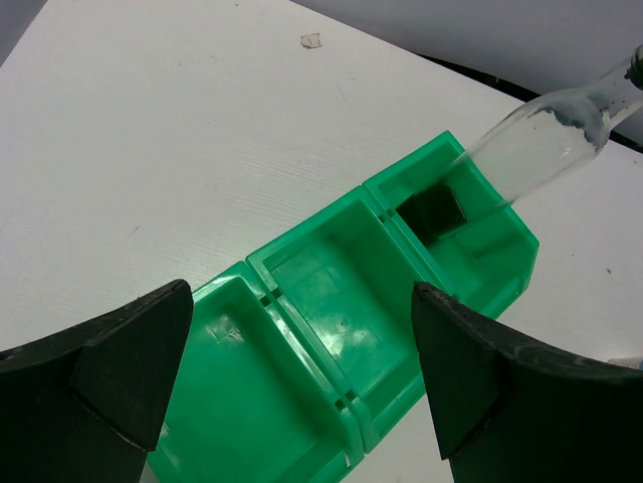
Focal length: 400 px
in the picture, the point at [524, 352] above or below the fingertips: Below.
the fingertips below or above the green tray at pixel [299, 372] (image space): Above.
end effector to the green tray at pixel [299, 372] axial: 2.8 cm.
